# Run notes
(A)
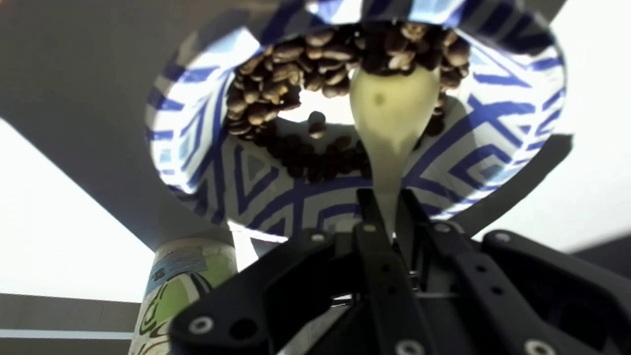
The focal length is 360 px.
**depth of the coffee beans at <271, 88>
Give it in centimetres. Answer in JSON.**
{"result_cm": 13.9}

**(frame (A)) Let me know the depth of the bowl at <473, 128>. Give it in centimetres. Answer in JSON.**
{"result_cm": 15.1}

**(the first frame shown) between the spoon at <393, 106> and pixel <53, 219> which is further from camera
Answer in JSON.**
{"result": "pixel <53, 219>"}

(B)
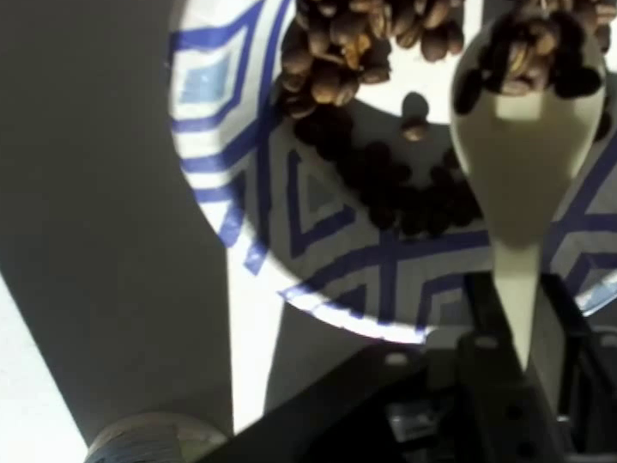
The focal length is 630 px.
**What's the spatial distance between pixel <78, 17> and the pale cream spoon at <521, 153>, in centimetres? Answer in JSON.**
{"result_cm": 12.0}

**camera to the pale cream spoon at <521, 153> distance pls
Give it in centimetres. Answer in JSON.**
{"result_cm": 14.8}

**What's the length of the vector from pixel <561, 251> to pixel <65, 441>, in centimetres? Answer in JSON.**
{"result_cm": 22.0}

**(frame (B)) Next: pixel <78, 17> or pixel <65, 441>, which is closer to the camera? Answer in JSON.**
{"result": "pixel <78, 17>"}

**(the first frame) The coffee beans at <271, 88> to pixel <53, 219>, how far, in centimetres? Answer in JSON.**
{"result_cm": 17.9}

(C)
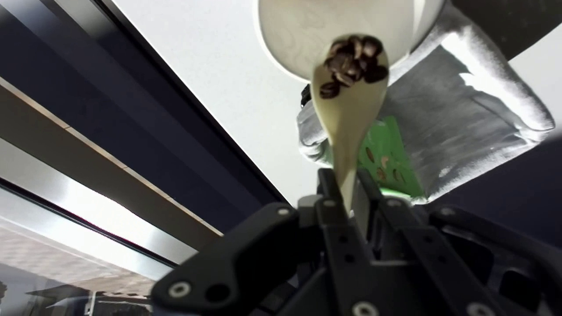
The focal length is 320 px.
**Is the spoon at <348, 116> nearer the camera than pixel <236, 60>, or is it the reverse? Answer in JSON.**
{"result": "spoon at <348, 116>"}

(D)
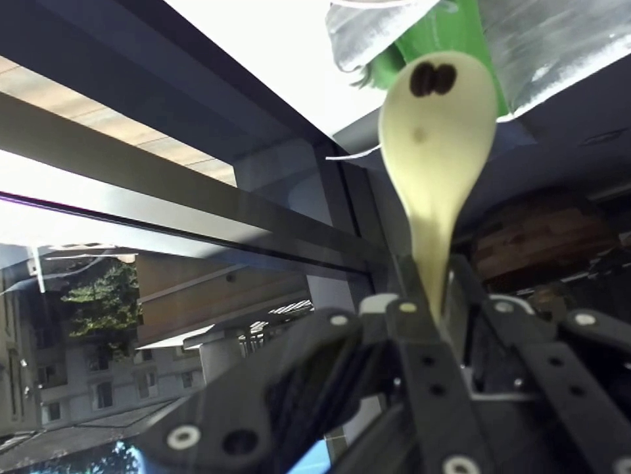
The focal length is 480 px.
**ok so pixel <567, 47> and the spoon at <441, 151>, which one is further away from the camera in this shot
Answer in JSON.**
{"result": "pixel <567, 47>"}

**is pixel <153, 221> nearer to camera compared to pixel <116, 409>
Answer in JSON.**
{"result": true}

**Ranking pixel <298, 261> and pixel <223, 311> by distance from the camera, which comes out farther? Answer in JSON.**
{"result": "pixel <223, 311>"}

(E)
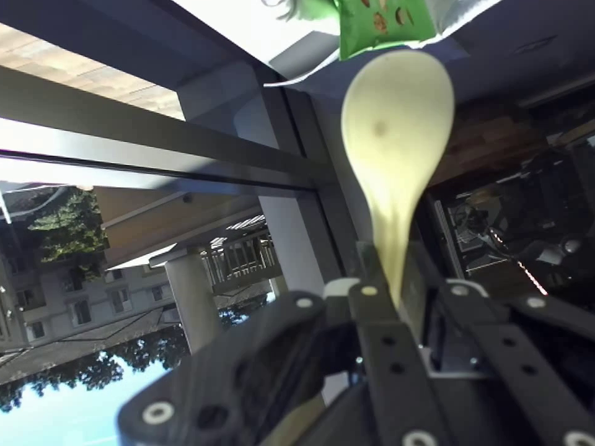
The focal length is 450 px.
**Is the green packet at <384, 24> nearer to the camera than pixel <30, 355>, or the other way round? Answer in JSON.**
{"result": "green packet at <384, 24>"}

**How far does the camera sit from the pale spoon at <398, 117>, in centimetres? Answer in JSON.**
{"result_cm": 15.1}

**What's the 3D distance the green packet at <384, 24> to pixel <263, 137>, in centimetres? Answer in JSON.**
{"result_cm": 83.5}

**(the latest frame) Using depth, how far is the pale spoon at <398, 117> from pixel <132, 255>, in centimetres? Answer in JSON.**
{"result_cm": 353.4}

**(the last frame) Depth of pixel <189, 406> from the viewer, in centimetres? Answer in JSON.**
{"result_cm": 8.4}

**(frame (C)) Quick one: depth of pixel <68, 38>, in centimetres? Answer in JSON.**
{"result_cm": 59.5}

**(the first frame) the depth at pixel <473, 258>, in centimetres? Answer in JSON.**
{"result_cm": 10.2}

